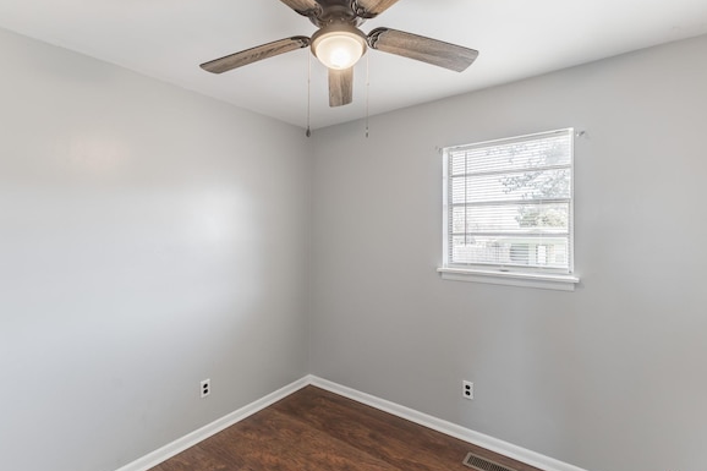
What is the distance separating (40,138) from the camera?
176 cm

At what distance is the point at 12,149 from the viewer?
1.68m

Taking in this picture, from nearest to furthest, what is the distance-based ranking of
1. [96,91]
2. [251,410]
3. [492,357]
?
[96,91] → [492,357] → [251,410]

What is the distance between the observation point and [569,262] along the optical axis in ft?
6.96

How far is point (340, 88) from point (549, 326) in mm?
1932

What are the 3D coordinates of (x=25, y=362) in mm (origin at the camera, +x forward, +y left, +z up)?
(1700, 1707, -662)

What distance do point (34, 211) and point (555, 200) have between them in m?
3.02

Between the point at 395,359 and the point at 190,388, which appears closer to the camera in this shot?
the point at 190,388

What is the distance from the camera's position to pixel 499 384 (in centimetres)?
233

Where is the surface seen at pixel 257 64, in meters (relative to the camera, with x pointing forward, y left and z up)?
(2.05, 0.59, 1.05)

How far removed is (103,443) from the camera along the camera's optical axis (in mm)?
1953

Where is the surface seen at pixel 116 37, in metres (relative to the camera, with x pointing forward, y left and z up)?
(1.77, 1.25, 1.05)

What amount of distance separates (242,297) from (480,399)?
2.00m

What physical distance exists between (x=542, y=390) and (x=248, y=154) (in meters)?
2.79

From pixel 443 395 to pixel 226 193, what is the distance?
2.33 meters

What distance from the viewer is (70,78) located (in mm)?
1869

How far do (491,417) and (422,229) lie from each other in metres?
1.45

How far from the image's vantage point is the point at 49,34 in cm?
173

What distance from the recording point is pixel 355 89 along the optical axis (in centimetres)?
241

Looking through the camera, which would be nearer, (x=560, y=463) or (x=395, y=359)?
(x=560, y=463)

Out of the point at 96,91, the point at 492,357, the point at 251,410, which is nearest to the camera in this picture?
the point at 96,91

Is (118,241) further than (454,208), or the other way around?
(454,208)

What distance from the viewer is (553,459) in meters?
2.13
